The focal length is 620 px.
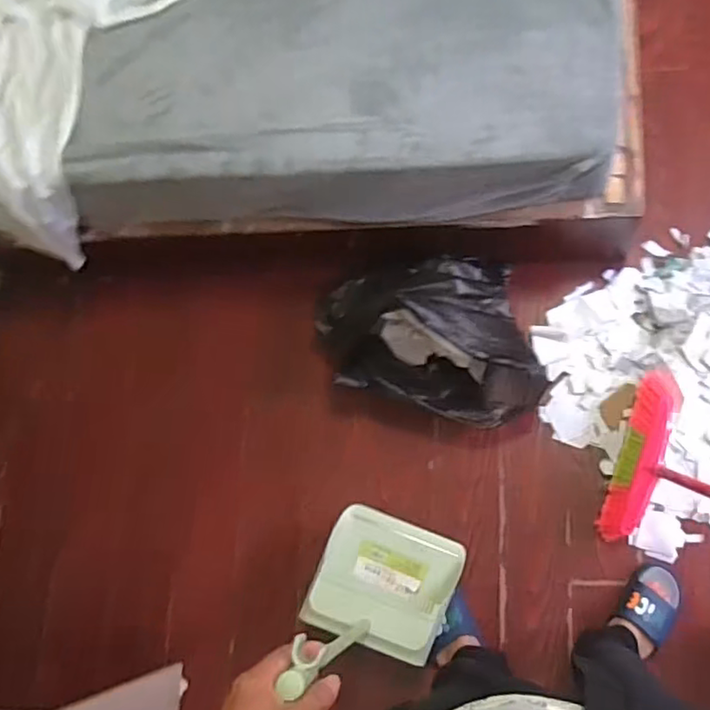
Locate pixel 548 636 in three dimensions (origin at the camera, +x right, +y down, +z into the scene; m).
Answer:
(0.416, 0.602, 1.224)

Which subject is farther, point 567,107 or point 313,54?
point 313,54

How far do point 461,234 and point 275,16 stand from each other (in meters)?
0.541

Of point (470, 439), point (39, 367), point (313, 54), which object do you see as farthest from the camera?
point (39, 367)

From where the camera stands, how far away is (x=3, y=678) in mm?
1558

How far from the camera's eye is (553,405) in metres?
1.339

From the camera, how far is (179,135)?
4.133 ft

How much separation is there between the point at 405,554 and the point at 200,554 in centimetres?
53.0

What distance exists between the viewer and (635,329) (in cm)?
131.8

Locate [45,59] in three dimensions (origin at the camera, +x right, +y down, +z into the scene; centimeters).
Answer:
(-56.1, -55.2, 137.3)

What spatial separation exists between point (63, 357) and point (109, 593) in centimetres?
61.2

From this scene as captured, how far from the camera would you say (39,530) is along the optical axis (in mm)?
1632

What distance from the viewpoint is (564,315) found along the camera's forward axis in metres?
1.368

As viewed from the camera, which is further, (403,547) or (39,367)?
(39,367)

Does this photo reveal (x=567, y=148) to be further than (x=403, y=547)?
No

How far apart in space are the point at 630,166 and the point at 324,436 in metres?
0.881

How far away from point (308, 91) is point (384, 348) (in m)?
0.510

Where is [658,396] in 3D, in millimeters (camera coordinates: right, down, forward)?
(611, 84, 1147)

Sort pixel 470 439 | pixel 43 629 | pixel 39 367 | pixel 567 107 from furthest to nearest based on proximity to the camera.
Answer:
pixel 39 367
pixel 43 629
pixel 470 439
pixel 567 107

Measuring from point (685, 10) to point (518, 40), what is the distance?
81.5 cm

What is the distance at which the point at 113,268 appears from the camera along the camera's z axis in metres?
1.768

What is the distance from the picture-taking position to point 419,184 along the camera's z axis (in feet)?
3.965

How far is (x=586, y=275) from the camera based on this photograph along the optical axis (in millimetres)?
1428
